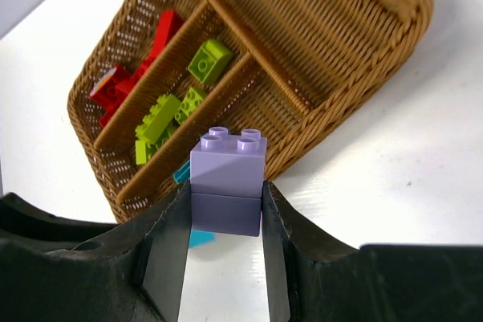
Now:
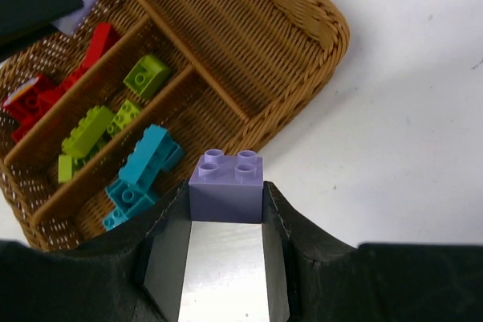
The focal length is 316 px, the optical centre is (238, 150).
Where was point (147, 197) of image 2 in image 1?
hidden
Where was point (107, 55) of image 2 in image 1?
[170, 45]
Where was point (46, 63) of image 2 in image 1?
[122, 52]
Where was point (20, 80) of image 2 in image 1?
[102, 71]
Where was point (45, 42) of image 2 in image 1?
[118, 33]
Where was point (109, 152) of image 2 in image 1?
[177, 138]
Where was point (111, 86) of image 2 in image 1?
[178, 73]
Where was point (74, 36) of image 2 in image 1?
[143, 24]
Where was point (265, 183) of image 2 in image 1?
on the gripper
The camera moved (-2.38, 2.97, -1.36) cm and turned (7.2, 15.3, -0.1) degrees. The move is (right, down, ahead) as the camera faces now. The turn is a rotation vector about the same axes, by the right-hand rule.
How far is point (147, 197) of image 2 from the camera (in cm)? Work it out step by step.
Same point in image 1: hidden, so can't triangulate
Depth by eye ≈ 32.9 cm
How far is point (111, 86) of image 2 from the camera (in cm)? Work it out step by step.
Same point in image 1: (178, 73)
Lens distortion: small
Without the rotation = (178, 73) rotated by (-7.2, -15.3, 0.1) degrees = (86, 109)
Shift in x = 86 - 111 = -25 px
Pixels from centre = 86 - 238 = -152 px
Depth = (focal length * move right - pixels from centre * move ahead) / shift = (316 * (-2.38) - (-152) * (-1.36)) / (-25) = (-752.08 - 206.72) / (-25) = -958.8 / (-25) = 38.4 cm
